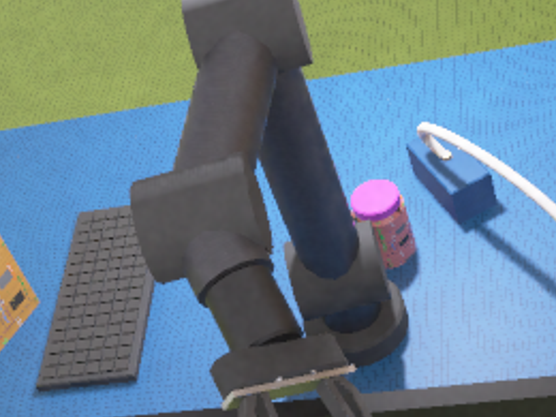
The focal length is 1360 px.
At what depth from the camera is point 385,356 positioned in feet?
5.094

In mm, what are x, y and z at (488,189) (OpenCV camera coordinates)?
(255, -23, 1657)

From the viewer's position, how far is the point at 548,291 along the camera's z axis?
1562 mm

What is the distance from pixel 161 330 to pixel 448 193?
1.279 ft

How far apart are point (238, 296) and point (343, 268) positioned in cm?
38.8

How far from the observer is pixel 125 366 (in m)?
1.634

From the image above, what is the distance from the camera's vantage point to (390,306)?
156.3 centimetres

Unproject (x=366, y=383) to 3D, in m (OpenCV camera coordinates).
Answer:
(0.100, 0.198, 1.539)

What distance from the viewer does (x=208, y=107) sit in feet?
3.896

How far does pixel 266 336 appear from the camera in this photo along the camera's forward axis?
1.084 meters

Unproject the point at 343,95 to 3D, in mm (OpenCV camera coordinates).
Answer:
(91, -158, 1909)

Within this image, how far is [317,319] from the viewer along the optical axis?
5.182 ft

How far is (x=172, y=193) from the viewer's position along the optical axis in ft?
3.721

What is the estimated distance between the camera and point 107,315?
1704mm
